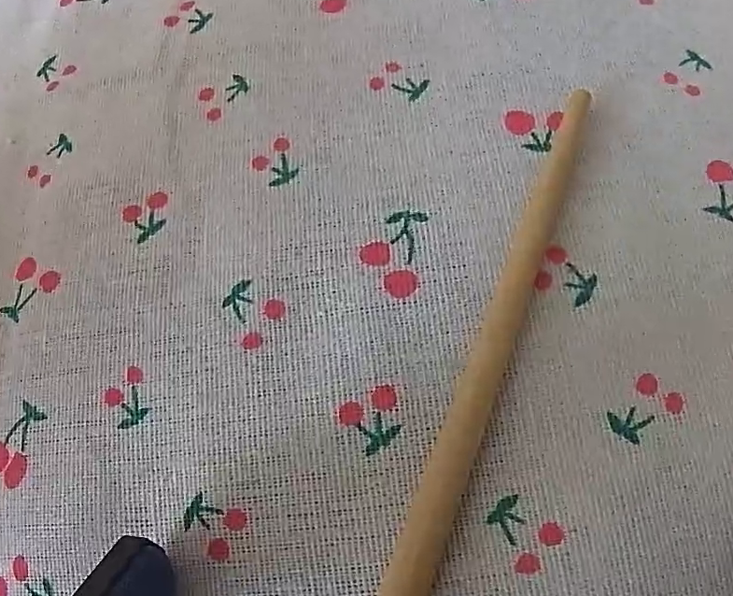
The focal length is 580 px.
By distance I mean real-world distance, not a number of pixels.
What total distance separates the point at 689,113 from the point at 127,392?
0.13 metres

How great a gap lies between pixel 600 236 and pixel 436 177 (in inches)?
1.36

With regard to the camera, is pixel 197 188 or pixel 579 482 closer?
pixel 579 482

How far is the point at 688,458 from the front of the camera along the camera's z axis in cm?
10.7

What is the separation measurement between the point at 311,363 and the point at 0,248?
83mm

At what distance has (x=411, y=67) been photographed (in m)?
0.15

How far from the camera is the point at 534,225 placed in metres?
0.13

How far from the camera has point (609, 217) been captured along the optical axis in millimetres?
128

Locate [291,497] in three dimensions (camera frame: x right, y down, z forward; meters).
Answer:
(-0.013, 0.034, 0.115)

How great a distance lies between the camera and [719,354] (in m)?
0.11

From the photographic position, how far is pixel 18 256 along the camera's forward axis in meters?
0.14

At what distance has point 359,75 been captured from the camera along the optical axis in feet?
0.49

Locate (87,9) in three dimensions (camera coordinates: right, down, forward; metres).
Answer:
(-0.082, -0.081, 0.173)

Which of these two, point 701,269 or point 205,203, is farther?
point 205,203

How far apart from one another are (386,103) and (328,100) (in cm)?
1.3

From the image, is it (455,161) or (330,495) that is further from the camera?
(455,161)

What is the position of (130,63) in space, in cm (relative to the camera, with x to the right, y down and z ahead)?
(-6.1, -5.9, 16.1)

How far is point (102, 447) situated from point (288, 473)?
3.8 cm

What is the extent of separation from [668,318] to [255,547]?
0.09 meters

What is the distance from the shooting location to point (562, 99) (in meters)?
0.14

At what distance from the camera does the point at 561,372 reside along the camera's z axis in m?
0.12
